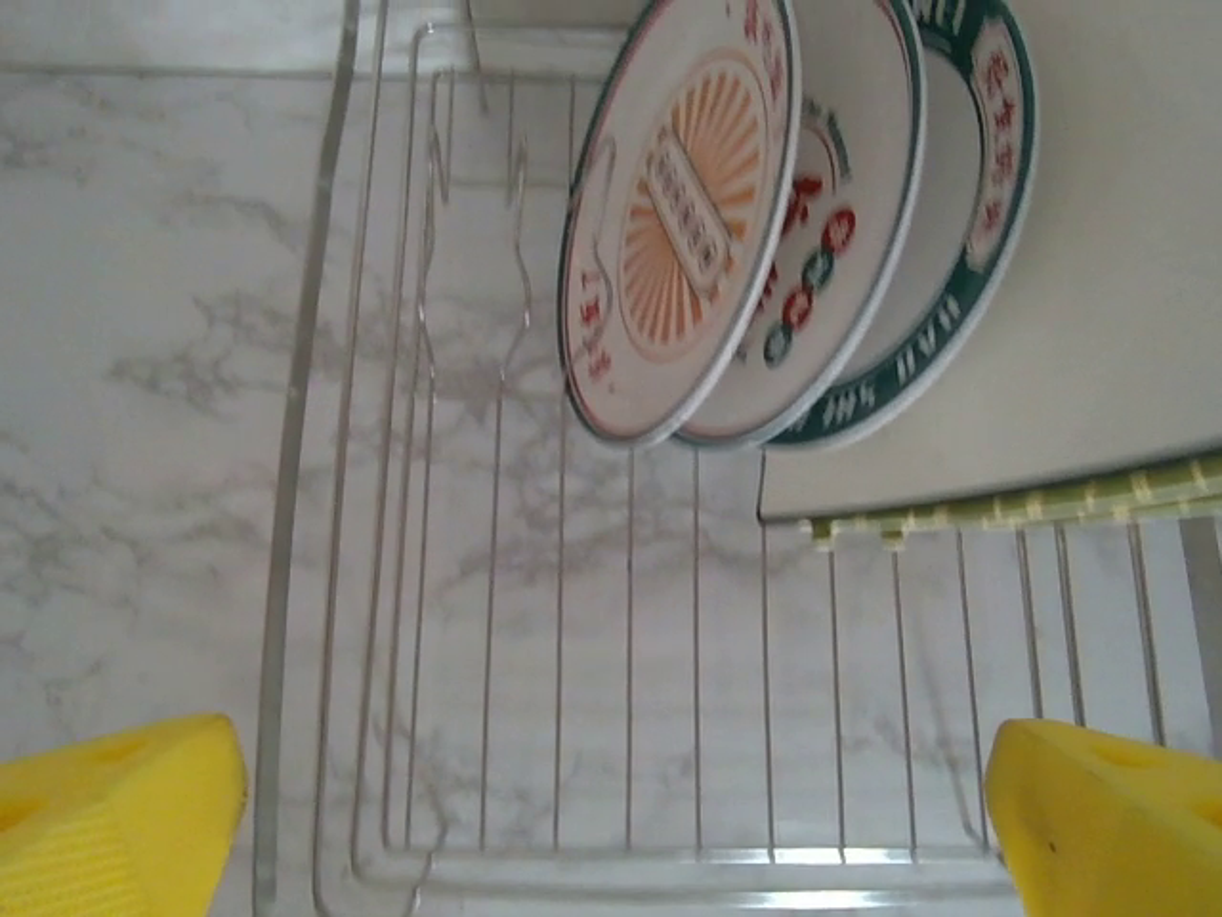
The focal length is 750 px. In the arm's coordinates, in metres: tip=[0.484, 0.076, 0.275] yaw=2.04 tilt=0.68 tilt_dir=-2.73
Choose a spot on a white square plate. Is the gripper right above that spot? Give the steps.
White square plate: at (1127, 289)
Where the gripper would land: (590, 681)
Offset right in the picture ≈ 0.147 m
Offset up in the picture ≈ 0.111 m
Picture right, in the arm's axes = (cos(yaw), sin(yaw)) = (cos(2.04), sin(2.04)) = (-0.452, 0.892)
Picture up, in the arm's axes = (-sin(yaw), cos(yaw)) = (-0.892, -0.452)
Move = offset right × picture right + offset up × picture up = 0.147 × (-0.452, 0.892) + 0.111 × (-0.892, -0.452) = (-0.165, 0.081) m
Goal = tip + move = (0.484, 0.076) + (-0.165, 0.081) = (0.319, 0.157) m
Length of the move = √((-0.165)² + 0.081²) = 0.184 m
Lined up (within 0.02 m)? 0.184 ≥ 0.02, so no
